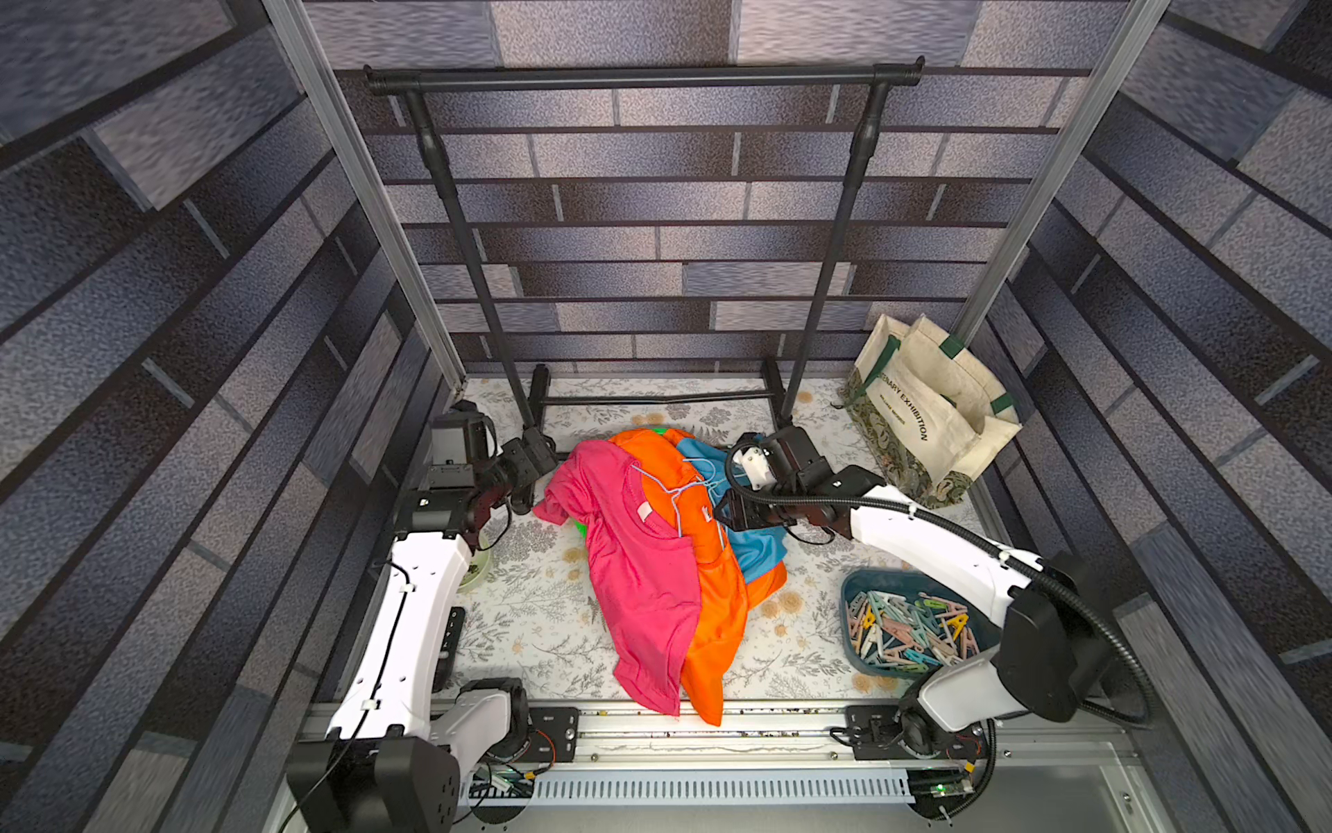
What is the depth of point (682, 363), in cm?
125.8
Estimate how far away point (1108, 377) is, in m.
0.781
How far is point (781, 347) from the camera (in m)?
1.222
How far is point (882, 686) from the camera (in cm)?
80.1
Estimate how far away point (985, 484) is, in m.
1.100
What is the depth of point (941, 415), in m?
0.895
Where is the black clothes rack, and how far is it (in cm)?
(777, 399), 115.1 cm
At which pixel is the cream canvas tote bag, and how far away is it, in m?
(924, 411), 0.926 m
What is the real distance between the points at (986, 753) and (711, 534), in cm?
50.7
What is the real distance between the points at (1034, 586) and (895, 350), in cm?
59.6
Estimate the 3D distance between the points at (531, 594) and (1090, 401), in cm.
99.1
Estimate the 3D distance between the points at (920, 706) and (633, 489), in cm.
53.2
